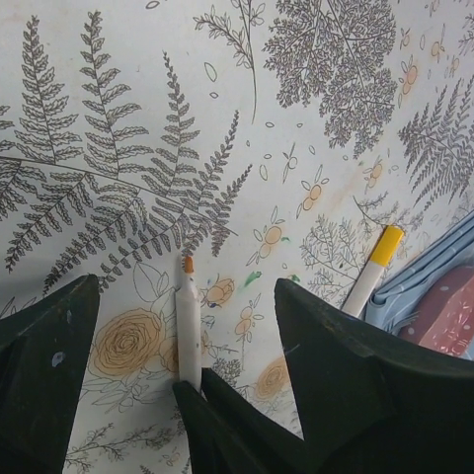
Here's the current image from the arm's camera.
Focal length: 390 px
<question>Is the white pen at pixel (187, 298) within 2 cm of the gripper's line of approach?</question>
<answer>no</answer>
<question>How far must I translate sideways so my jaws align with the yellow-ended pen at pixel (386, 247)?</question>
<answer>15.0 cm right</answer>
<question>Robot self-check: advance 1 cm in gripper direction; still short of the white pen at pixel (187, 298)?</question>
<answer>yes</answer>
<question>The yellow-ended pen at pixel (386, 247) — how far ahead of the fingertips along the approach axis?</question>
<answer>10.2 cm</answer>
